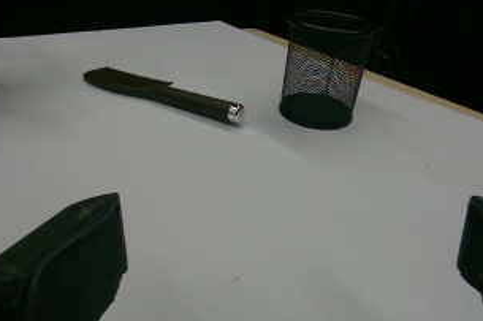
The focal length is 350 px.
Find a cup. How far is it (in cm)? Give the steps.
Pixel: (327, 67)
Edges: (285, 62), (361, 77)
Span in the image = √((361 − 285)² + (77 − 62)²) = 77 px
True span ≈ 7.8 cm
Distance from the camera = focal length × true span ÷ span in the image = 350 × 7.8 ÷ 77 = 35.5 cm
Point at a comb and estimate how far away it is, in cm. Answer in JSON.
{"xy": [159, 90], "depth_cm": 36.9}
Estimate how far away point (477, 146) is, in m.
0.361
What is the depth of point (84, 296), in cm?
6.5
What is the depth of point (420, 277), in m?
0.211
